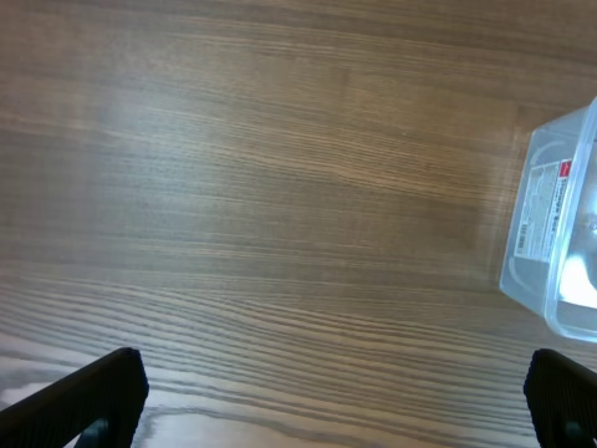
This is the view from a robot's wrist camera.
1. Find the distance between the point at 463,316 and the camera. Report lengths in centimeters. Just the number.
37.2
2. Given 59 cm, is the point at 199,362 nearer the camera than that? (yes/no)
Yes.
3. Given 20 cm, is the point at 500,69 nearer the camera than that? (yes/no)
No.
